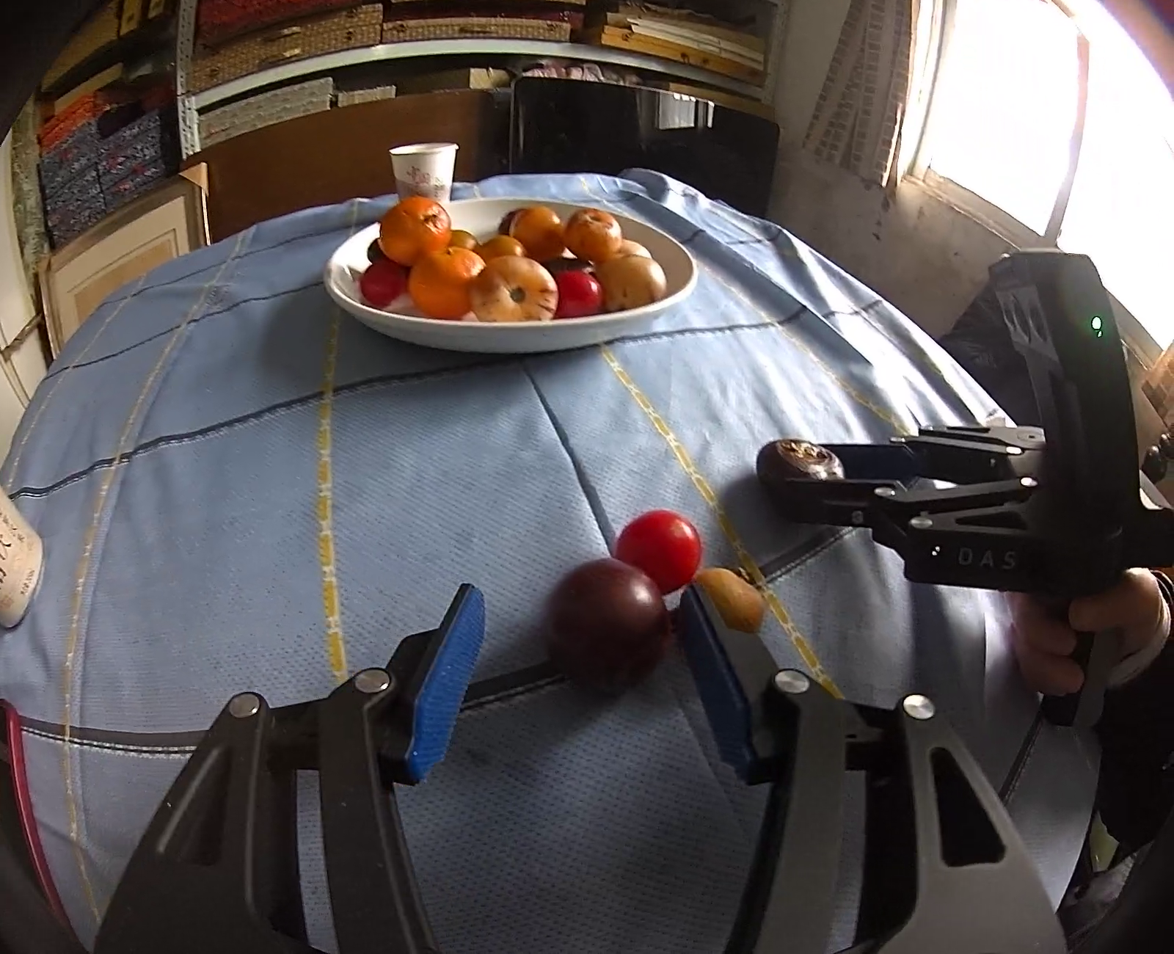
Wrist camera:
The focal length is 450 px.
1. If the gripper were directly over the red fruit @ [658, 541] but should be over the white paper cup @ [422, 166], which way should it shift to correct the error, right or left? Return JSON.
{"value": "left"}
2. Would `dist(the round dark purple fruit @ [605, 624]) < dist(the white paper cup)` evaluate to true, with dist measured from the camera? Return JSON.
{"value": "yes"}
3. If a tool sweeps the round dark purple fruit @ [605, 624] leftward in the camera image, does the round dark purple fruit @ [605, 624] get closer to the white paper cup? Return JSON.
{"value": "yes"}
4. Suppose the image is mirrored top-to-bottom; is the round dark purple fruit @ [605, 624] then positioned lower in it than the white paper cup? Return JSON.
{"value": "no"}
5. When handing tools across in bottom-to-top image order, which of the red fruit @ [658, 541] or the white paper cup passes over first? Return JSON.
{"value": "the red fruit"}
